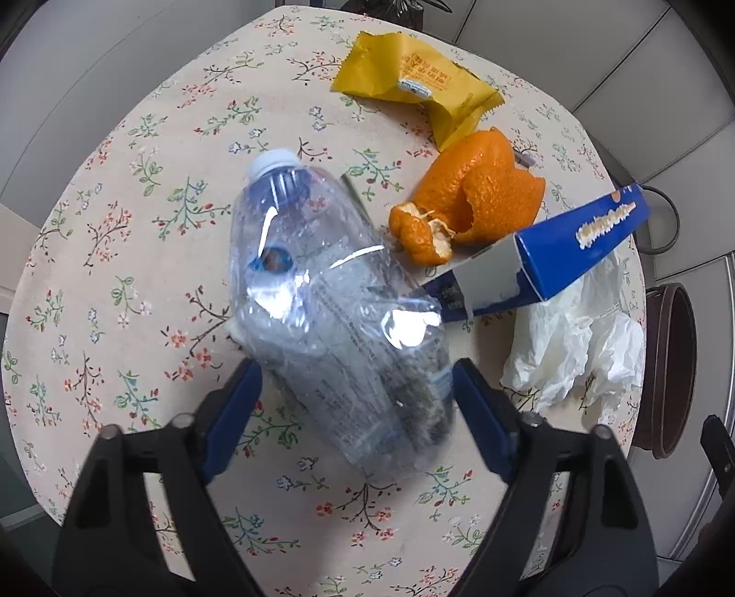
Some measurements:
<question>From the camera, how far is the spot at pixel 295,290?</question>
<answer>The camera is 0.106 m from the spot at pixel 295,290.</answer>
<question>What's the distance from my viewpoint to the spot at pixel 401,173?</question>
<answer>About 0.177 m from the camera.</answer>
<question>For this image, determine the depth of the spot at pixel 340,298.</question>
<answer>Maybe 0.104 m.</answer>
